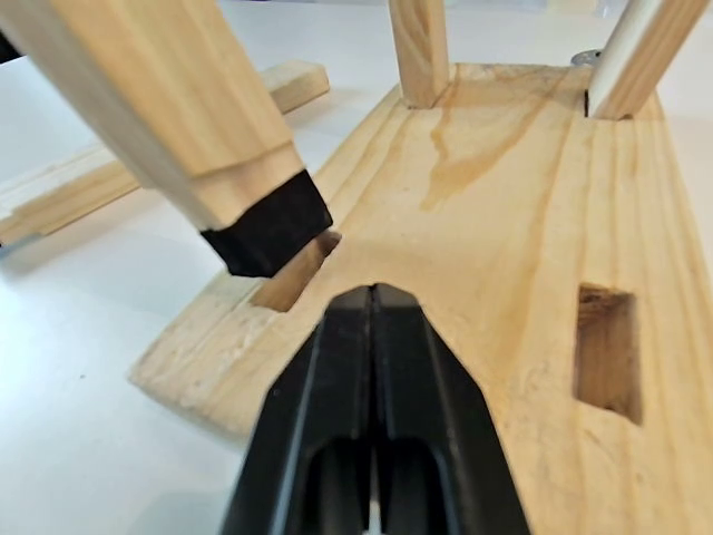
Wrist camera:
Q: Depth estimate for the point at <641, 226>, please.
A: Somewhere near 0.115 m.
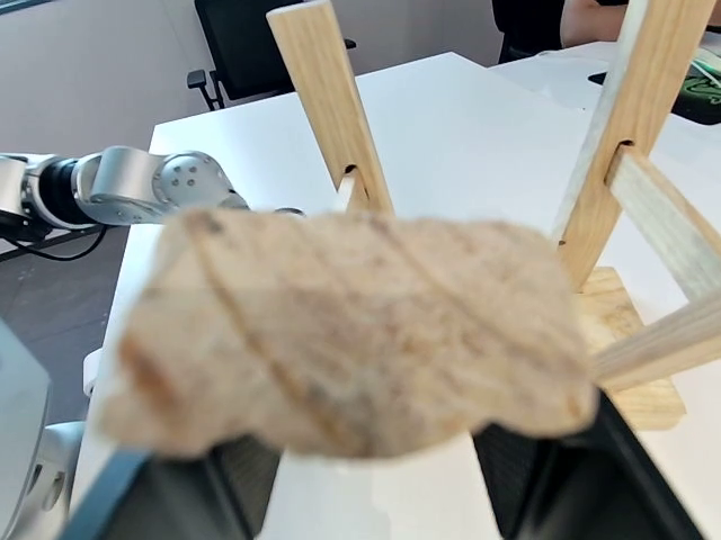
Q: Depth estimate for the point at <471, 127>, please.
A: Somewhere near 0.558 m.
